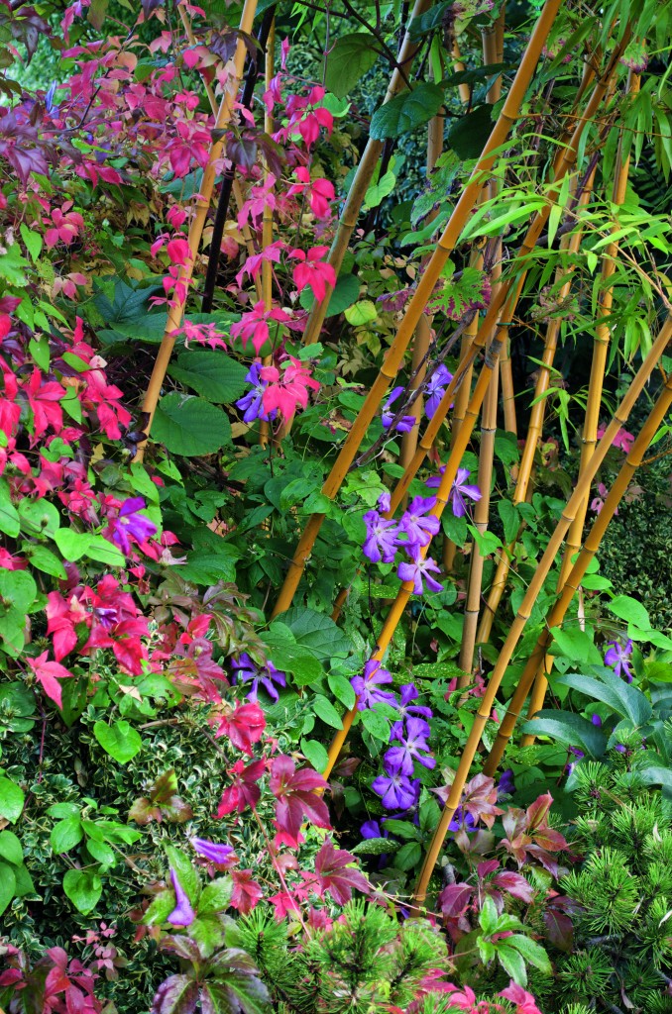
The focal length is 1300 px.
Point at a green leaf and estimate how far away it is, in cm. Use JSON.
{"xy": [613, 694], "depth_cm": 234.6}
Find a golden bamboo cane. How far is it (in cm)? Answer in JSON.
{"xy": [593, 385], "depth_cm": 237.6}
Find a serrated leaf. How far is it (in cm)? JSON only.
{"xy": [190, 426], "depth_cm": 232.7}
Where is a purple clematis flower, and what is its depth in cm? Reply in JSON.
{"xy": [181, 904], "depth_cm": 174.3}
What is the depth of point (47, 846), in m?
1.832
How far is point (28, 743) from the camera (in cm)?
189.1
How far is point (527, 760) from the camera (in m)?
2.526
